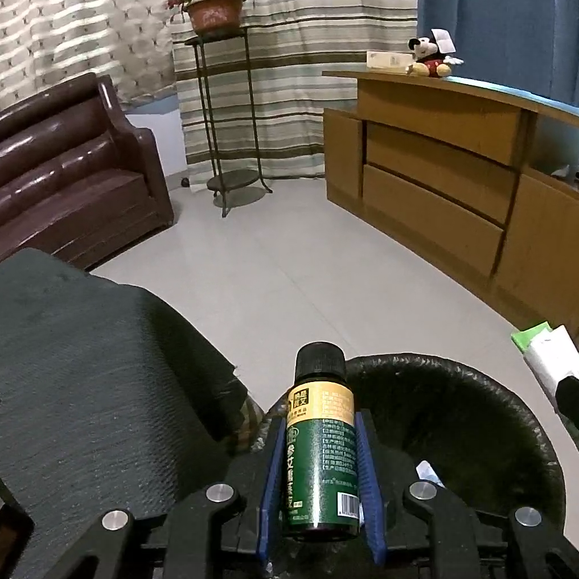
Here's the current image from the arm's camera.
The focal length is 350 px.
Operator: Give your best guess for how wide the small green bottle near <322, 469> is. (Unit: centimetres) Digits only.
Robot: 2.2
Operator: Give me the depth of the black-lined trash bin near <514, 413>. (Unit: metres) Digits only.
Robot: 0.248
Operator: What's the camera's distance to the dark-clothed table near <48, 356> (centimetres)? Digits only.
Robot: 17.9
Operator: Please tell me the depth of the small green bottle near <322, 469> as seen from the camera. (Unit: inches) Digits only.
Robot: 3.6
